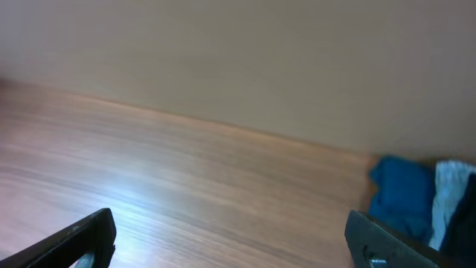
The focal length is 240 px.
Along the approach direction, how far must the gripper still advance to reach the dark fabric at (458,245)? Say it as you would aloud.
Six inches.
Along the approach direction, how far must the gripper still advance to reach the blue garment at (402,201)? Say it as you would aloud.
Nine inches.
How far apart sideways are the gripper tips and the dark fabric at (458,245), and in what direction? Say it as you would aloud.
Right by twelve inches.
